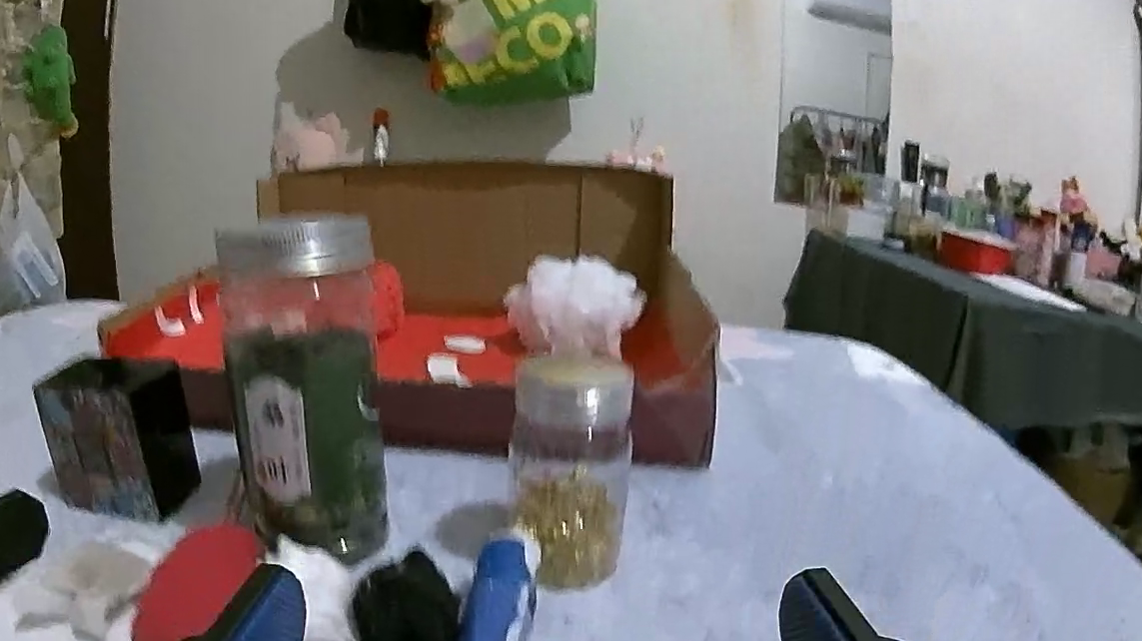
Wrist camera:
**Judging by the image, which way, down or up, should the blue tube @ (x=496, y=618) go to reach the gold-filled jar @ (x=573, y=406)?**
up

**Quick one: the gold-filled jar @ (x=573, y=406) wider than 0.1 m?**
no

